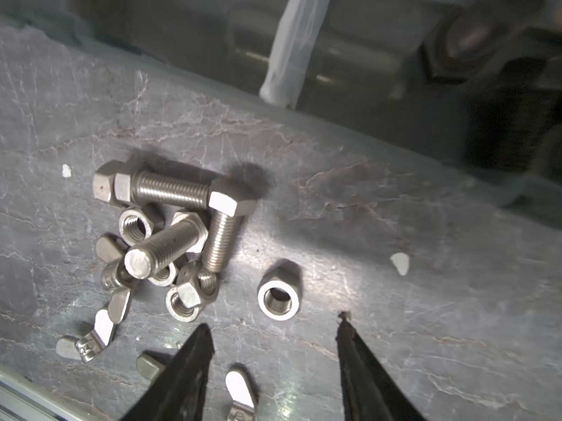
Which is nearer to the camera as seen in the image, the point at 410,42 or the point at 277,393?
the point at 410,42

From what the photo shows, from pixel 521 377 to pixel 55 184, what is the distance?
30.8 centimetres

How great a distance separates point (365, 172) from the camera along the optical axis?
0.125 metres

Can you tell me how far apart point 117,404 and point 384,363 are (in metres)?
0.221

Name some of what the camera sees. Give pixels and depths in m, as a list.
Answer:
- silver nut [278, 298]: 0.150 m

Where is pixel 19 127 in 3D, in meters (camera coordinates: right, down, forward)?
(-0.183, -0.054, 0.159)

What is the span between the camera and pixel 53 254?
7.08 inches

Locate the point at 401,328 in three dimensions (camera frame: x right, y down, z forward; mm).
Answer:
(68, 63, 141)

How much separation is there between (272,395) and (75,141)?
211mm

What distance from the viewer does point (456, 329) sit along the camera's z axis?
13.5 cm

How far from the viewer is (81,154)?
0.507 feet

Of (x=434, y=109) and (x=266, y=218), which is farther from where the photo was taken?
(x=266, y=218)

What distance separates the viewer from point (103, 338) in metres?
0.177

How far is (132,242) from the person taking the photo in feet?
0.487

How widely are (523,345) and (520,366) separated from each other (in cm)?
1.2

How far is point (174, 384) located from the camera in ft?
0.215

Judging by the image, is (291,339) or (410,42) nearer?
(410,42)

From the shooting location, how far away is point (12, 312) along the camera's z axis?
204mm
